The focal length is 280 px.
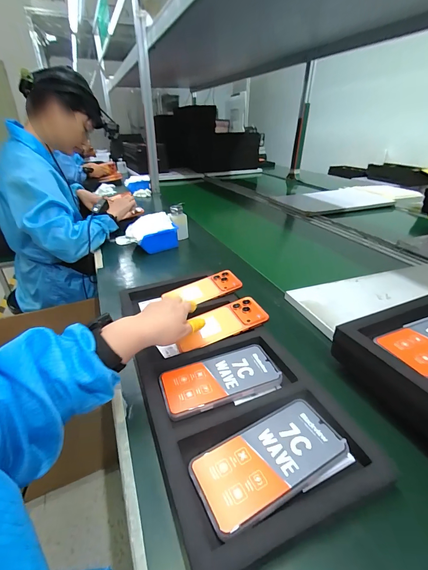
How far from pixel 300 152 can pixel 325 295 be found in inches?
61.20

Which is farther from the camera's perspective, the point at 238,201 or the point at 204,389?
the point at 238,201

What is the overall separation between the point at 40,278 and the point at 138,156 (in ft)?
4.25

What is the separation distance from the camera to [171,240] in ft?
2.76

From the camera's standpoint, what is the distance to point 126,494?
0.29 m

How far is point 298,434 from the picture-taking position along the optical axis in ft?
1.06

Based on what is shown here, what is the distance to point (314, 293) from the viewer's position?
0.59 metres

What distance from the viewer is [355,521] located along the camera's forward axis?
275 millimetres

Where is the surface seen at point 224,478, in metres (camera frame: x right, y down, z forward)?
(0.009, 0.201, 0.285)

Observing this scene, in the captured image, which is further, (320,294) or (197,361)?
(320,294)

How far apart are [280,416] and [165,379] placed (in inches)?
6.39

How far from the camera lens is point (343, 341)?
393 mm

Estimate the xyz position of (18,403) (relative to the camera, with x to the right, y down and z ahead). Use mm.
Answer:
(-210, 128, 285)

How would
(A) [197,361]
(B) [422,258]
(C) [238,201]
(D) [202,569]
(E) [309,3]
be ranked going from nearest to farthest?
(D) [202,569] < (A) [197,361] < (B) [422,258] < (E) [309,3] < (C) [238,201]

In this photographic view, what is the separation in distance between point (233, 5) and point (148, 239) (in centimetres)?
77.8

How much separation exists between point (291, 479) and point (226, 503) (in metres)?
0.07

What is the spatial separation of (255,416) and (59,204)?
0.76 metres

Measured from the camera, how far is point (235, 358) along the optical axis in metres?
0.43

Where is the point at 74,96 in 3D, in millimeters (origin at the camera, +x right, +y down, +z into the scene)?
(-420, -561, 825)

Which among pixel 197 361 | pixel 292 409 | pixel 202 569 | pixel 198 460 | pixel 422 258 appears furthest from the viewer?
pixel 422 258

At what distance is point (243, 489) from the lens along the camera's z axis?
276mm

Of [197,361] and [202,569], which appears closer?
[202,569]

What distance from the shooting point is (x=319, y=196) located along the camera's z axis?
4.597 ft
